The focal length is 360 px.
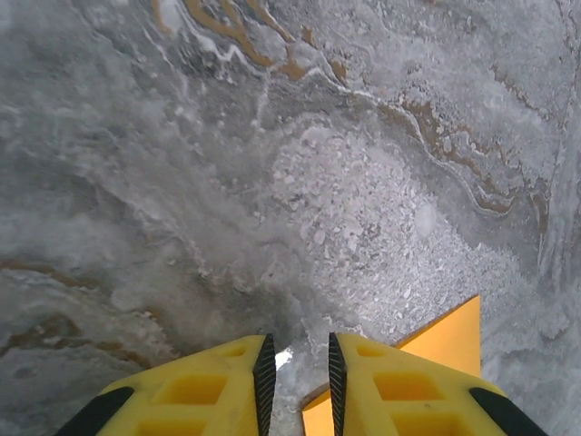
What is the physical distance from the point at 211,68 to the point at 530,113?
0.153 meters

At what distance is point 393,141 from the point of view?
0.114 meters

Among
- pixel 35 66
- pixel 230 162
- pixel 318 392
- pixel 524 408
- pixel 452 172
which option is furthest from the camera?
pixel 524 408

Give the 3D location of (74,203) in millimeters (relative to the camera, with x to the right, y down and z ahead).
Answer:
(-42, -3, 67)

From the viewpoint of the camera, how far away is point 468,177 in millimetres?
140

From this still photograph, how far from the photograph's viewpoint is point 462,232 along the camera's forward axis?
14.1 cm

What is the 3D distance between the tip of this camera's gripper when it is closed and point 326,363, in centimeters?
1.9

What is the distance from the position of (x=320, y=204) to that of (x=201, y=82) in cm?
4.4

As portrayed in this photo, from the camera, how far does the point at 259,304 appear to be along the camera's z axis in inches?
3.64

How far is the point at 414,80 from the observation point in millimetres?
117

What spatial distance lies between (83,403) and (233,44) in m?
0.084

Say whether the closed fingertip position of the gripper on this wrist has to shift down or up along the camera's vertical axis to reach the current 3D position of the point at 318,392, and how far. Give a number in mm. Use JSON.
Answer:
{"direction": "down", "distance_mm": 18}

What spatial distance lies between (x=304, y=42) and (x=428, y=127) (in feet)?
0.182

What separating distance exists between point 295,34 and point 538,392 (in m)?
0.230

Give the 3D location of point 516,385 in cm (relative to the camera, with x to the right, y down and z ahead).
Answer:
(11.6, 8.7, 18.4)

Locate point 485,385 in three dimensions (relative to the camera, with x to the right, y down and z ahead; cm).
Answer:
(3.4, 3.0, 6.3)

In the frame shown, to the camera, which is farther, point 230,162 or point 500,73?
point 500,73

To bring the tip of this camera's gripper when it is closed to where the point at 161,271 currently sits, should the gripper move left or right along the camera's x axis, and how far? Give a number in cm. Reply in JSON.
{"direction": "left", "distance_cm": 3.1}

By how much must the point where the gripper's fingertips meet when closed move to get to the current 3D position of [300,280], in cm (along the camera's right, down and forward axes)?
(0.0, -1.8, 0.6)

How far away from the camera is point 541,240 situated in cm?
18.3

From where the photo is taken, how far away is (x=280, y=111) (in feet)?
0.296

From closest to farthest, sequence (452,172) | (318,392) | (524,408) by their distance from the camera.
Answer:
(318,392)
(452,172)
(524,408)

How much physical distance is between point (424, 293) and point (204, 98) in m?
0.101

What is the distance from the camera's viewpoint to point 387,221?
11.6cm

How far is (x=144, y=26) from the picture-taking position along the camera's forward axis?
0.233 ft
